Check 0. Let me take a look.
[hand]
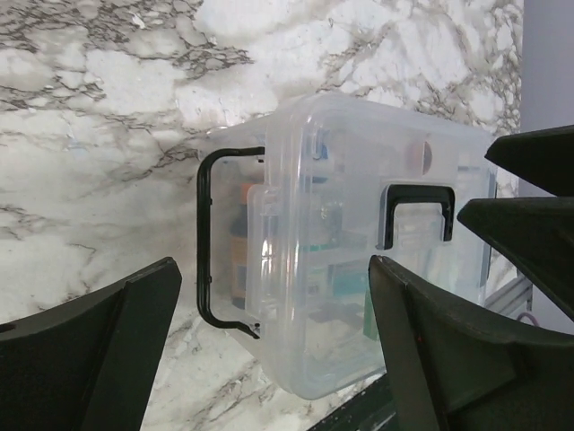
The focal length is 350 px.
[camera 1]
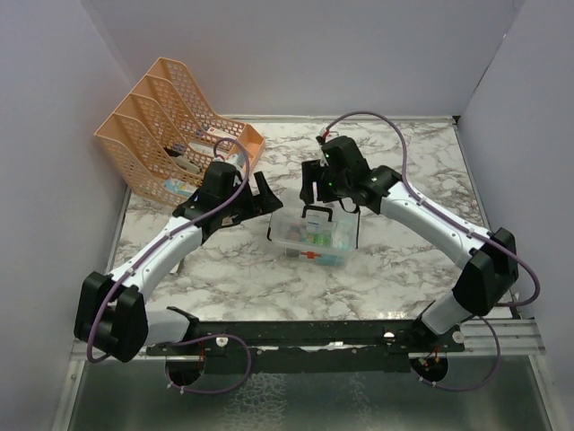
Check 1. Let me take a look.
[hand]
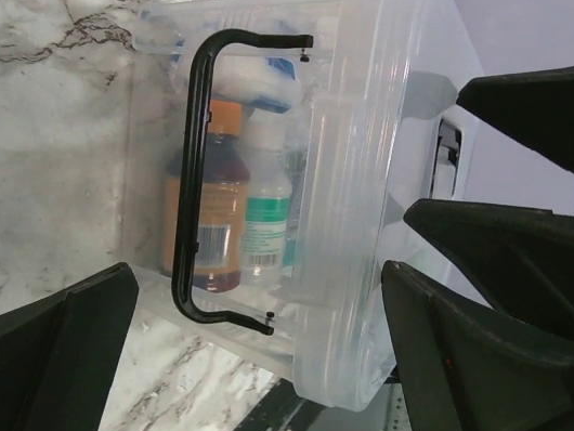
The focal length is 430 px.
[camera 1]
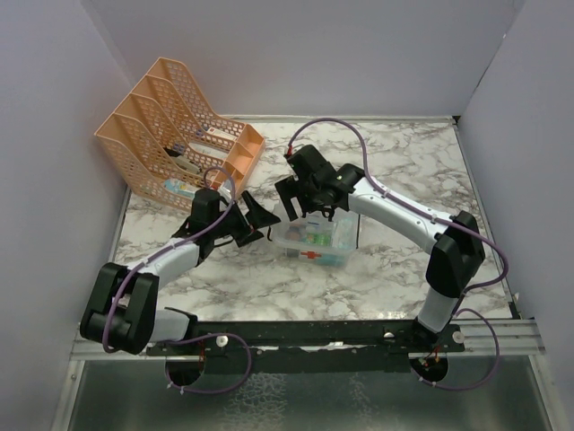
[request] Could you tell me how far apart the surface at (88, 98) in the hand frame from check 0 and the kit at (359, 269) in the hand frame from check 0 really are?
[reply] Somewhere around 20.3 cm.
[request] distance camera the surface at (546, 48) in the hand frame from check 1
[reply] Looks like 64.7 cm.
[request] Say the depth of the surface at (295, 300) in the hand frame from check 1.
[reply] Approximately 15.0 cm.
